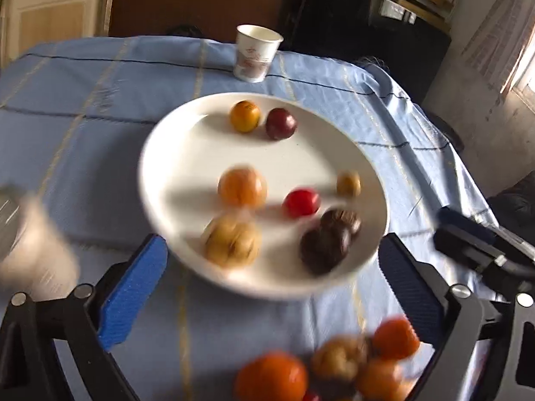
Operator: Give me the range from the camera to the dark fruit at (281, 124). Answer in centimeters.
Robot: 31.3 centimeters
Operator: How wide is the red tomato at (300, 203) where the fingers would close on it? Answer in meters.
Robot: 0.036 meters
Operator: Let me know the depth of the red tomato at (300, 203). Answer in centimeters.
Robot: 24.3 centimeters
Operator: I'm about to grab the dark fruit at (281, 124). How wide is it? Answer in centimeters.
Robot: 3.9 centimeters
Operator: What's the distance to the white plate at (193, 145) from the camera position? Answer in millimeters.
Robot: 281 millimeters
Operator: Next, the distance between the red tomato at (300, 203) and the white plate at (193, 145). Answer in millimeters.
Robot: 132 millimeters
